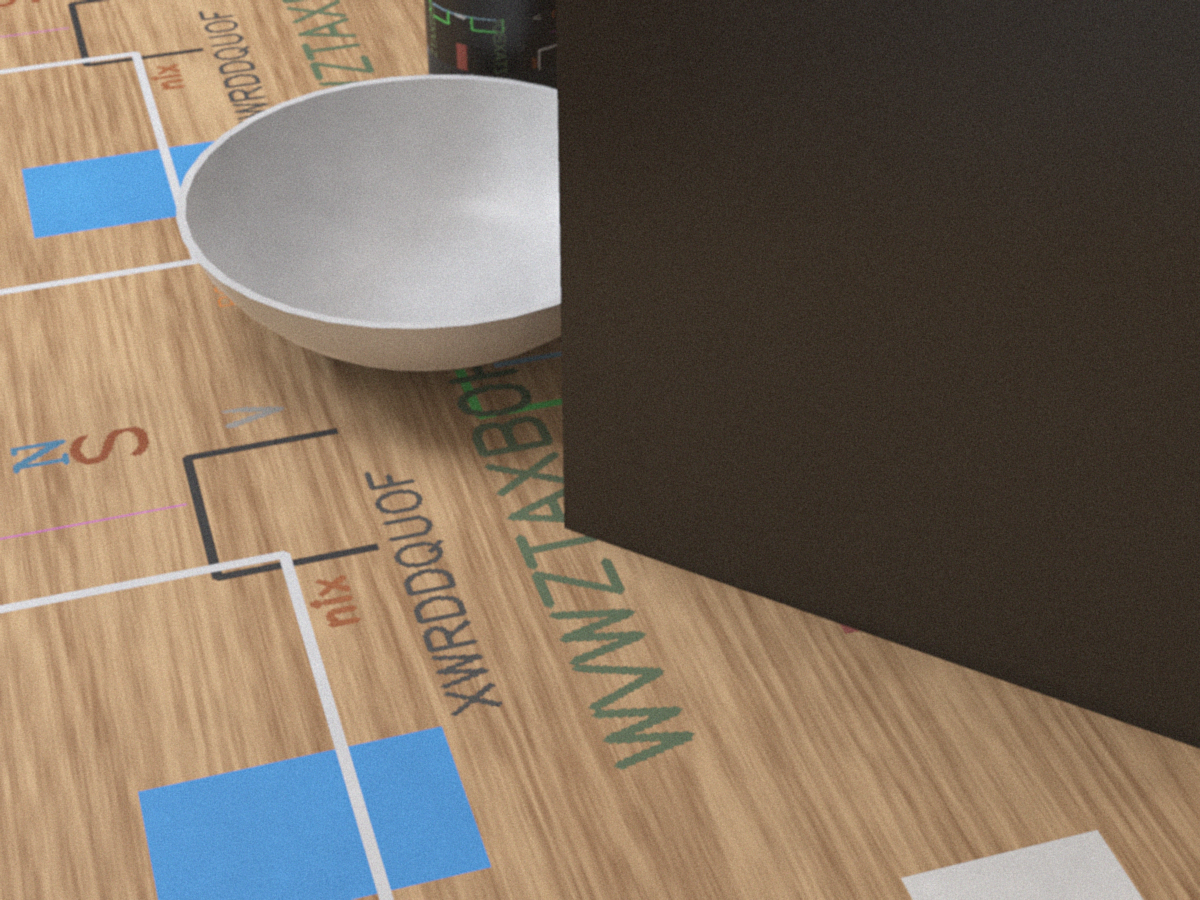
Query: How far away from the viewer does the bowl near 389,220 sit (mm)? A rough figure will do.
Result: 783
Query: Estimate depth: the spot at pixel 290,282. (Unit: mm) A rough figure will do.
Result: 748
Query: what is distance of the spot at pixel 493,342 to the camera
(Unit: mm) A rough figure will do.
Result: 674
